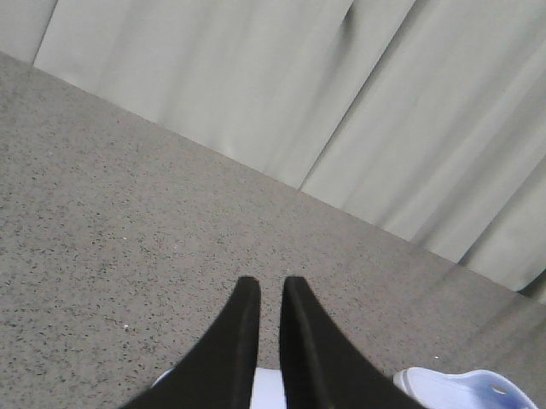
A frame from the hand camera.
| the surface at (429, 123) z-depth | 72 cm |
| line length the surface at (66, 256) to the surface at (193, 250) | 13 cm |
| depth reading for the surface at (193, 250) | 44 cm |
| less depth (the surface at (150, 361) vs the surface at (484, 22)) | The surface at (150, 361) |
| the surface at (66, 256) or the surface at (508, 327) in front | The surface at (66, 256) |
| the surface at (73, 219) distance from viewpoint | 38 cm |
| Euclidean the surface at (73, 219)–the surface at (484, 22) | 63 cm |
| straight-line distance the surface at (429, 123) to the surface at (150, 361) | 59 cm |
